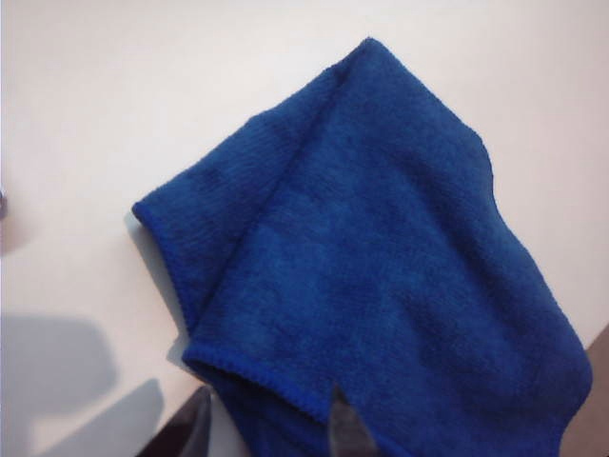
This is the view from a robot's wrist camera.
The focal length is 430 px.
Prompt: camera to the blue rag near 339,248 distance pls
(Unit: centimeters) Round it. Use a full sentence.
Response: The blue rag near 339,248 lies at roughly 16 cm from the camera.

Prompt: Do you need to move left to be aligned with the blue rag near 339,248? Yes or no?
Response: No.

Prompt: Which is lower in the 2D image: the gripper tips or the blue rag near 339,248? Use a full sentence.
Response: In the 2D image, the gripper tips appear lower than the blue rag near 339,248.

